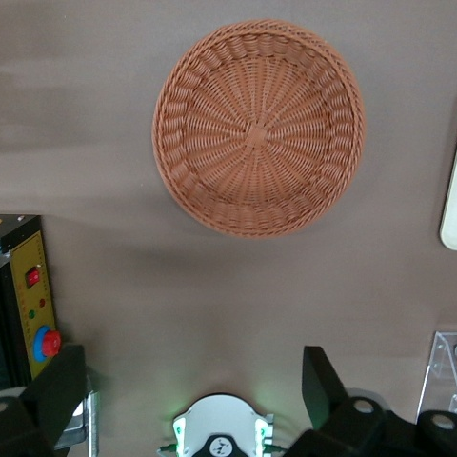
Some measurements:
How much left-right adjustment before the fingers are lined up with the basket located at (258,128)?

6.5 cm right.

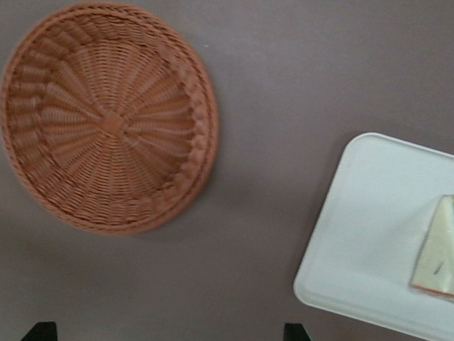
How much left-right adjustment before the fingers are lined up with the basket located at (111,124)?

11.2 cm left.

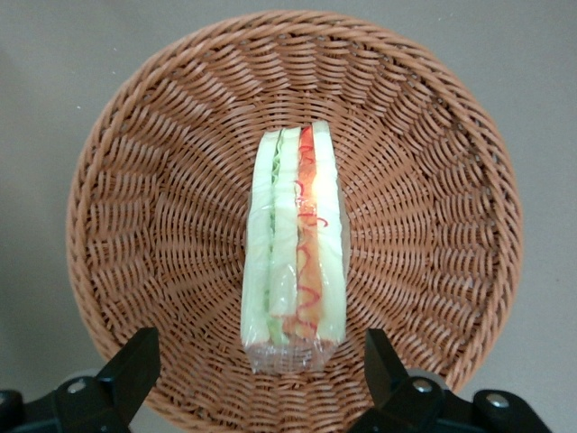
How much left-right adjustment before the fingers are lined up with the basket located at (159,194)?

8.8 cm left.

